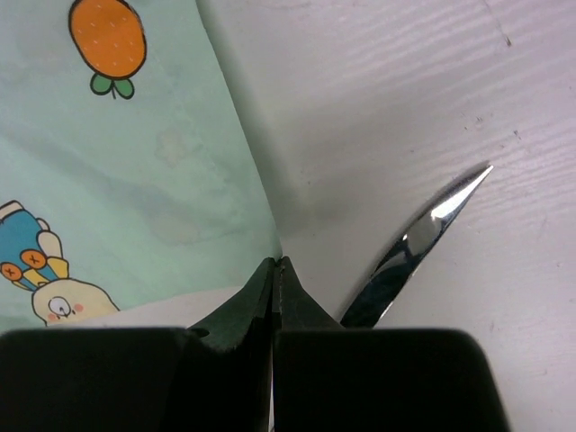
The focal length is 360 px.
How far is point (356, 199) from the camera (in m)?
0.16
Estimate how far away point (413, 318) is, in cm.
18.9
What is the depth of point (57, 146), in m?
0.18
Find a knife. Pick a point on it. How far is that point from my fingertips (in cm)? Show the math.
Where the fingertips would meet: at (277, 264), depth ≈ 14.9 cm
Knife: at (425, 229), depth ≈ 16.4 cm
Ahead = object depth − fingertip depth = 16.4 − 14.9 = 1.5 cm
Right of the fingertips ≈ 6.8 cm
Down from the fingertips ≈ -1.4 cm
Straight-line distance = √(ahead² + right² + down²) = √(1.5² + 6.8² + (-1.4)²) = 7.1 cm
